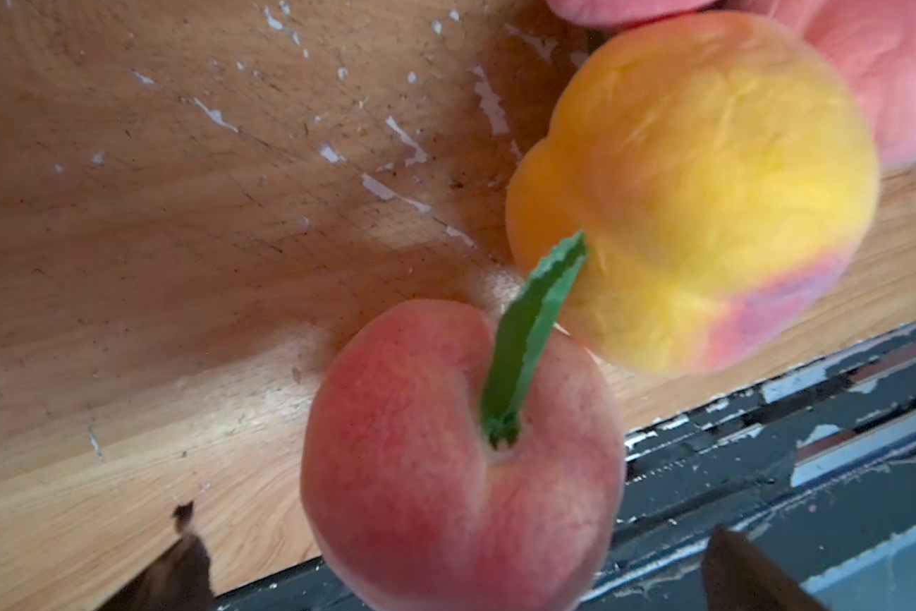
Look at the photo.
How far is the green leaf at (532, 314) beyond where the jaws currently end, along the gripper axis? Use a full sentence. Only counting the approach direction, the green leaf at (532, 314) is forward of the fingertip plane by 0.028 metres.
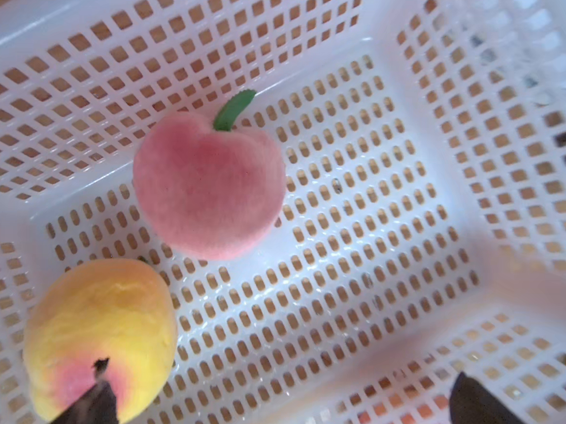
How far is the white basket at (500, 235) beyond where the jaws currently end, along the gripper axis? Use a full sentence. Only counting the approach direction, the white basket at (500, 235) is forward of the fingertip plane by 0.123 metres.
